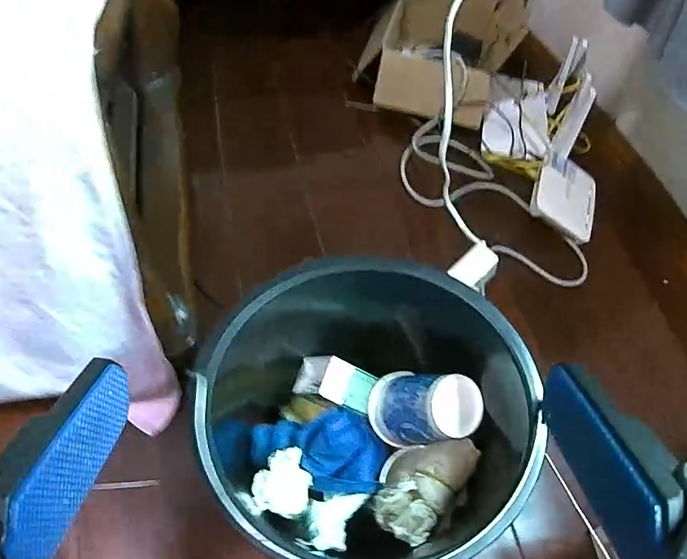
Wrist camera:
**Question:** Which one is farther, camera-wise: the spot at [662, 32] or the spot at [684, 426]?
**Answer:** The spot at [684, 426]

**Question:** Estimate how far from the lens the spot at [243, 516] is.
**Answer:** Around 0.276 m

**Question:** How far from the camera would you say the spot at [192, 460] is?
**Answer:** Around 0.520 m

